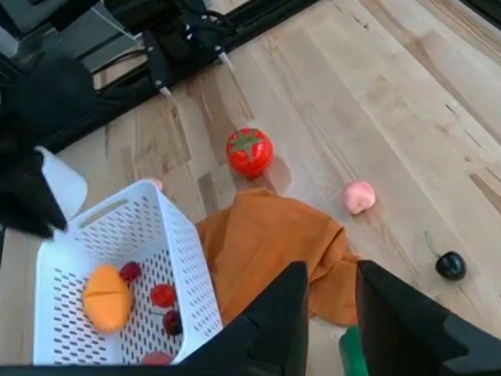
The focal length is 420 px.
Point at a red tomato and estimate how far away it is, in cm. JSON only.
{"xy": [251, 152], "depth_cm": 46.5}
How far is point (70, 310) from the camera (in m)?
0.415
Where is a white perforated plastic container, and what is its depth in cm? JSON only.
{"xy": [133, 229], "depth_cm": 45.5}
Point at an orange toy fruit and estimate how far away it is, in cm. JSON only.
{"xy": [107, 296], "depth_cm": 42.5}
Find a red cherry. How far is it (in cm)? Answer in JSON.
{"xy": [162, 294], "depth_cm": 41.8}
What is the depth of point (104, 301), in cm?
42.2
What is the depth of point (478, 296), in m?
0.342
